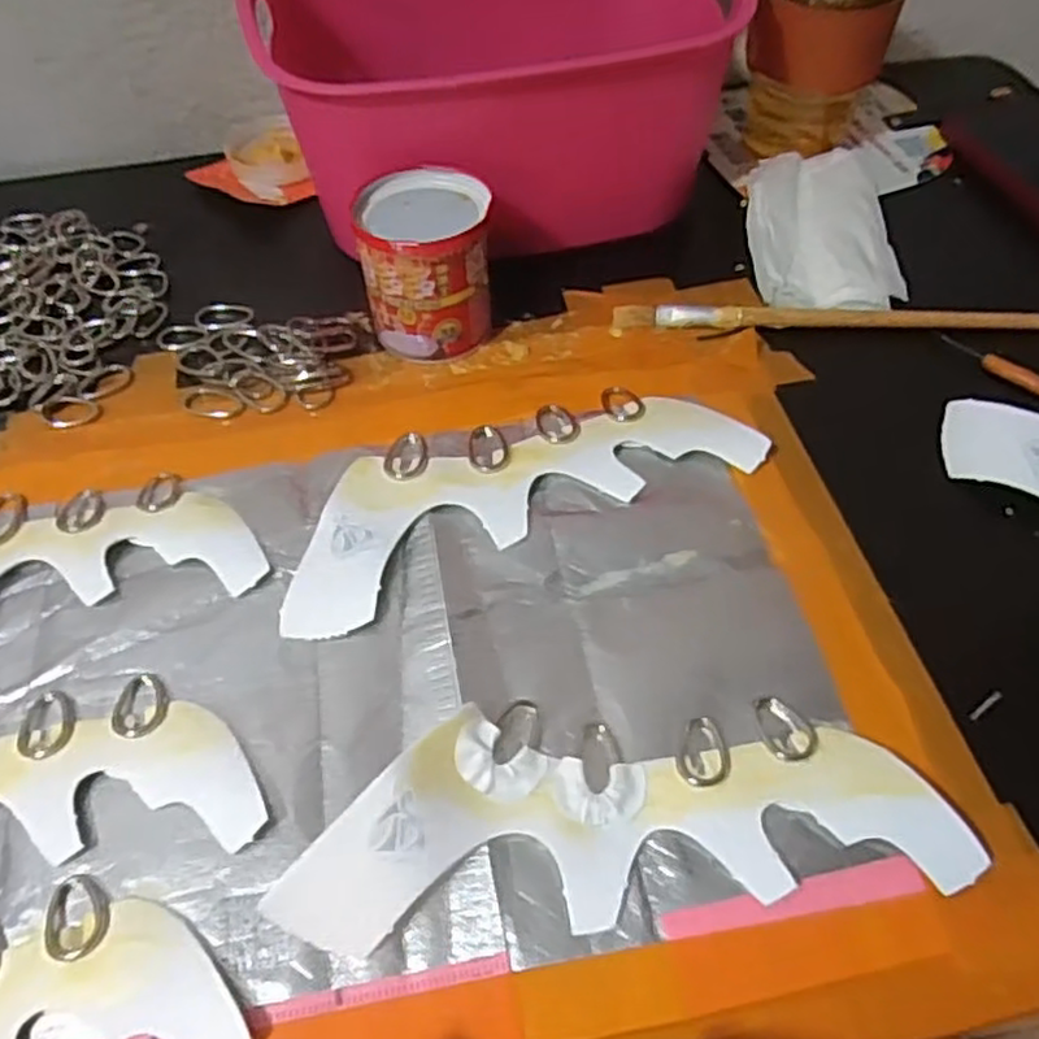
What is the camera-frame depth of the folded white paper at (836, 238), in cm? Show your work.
Edge pixels: (748, 249), (894, 250)
True size parallel to the image plane ≈ 8.7 cm
Size in pixels = √((894 - 748)² + (250 - 249)²) = 146 px
Focal length ≈ 840 px
Distance from the camera = focal length × true size / size in pixels = 840 × 8.7 / 146 = 50.1 cm
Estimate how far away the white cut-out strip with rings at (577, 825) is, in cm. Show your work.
Edge pixels: (260, 907), (980, 837)
True size parallel to the image plane ≈ 26.2 cm
Size in pixels = √((980 - 260)² + (907 - 837)²) = 723 px
Distance from the camera = focal length × true size / size in pixels = 840 × 26.2 / 723 = 30.4 cm
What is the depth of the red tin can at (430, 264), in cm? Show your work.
Edge pixels: (422, 167), (422, 360)
True size parallel to the image plane ≈ 10.0 cm
Size in pixels = 360 - 167 = 193 px
Distance from the camera = focal length × true size / size in pixels = 840 × 10.0 / 193 = 43.5 cm
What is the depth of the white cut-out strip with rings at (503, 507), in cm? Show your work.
Edge pixels: (278, 632), (767, 436)
True size parallel to the image plane ≈ 24.8 cm
Size in pixels = √((767 - 278)² + (632 - 436)²) = 527 px
Distance from the camera = focal length × true size / size in pixels = 840 × 24.8 / 527 = 39.5 cm
